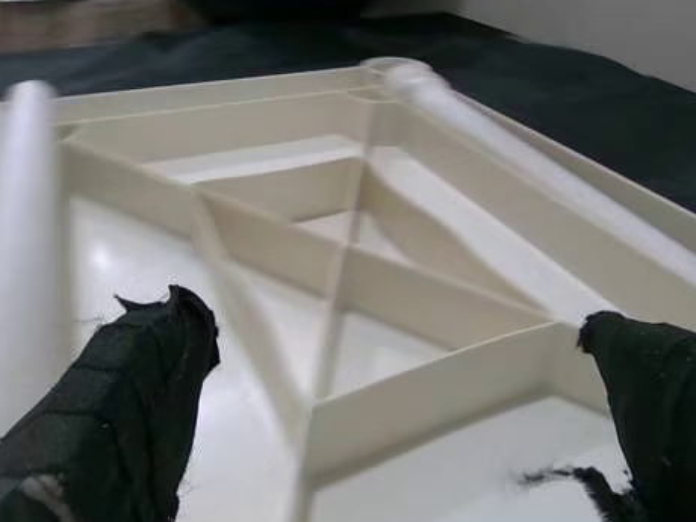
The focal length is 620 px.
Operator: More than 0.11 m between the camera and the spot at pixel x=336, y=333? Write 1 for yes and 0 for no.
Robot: 1
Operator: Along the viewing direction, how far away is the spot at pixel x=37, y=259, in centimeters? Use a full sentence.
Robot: Relative to the camera, the spot at pixel x=37, y=259 sits at a depth of 23.8 cm.
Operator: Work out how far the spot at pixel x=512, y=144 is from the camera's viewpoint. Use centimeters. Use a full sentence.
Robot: The camera sees the spot at pixel x=512, y=144 at a depth of 38.2 cm.
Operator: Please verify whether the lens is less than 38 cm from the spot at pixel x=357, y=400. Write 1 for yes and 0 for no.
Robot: 1
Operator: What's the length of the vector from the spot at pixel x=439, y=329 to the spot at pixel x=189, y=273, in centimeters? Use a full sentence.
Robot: The 3D distance between the spot at pixel x=439, y=329 and the spot at pixel x=189, y=273 comes to 12.9 cm.
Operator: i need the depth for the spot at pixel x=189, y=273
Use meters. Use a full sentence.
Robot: The spot at pixel x=189, y=273 appears at a camera distance of 0.316 m.
